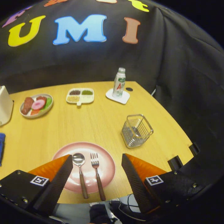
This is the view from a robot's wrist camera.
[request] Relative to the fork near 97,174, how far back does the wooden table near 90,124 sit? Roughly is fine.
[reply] Around 6 inches.
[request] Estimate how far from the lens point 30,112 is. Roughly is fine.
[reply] Around 15 inches.
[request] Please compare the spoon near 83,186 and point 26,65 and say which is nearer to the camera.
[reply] The spoon near 83,186.
